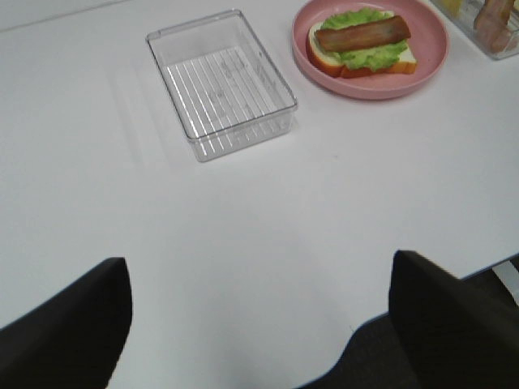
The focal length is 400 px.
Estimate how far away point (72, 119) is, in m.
0.51
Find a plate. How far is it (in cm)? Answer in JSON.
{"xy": [427, 40], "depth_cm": 55.8}
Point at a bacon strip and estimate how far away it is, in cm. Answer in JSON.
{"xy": [384, 32], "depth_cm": 53.4}
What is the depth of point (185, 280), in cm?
39.0
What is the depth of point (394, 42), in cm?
53.6
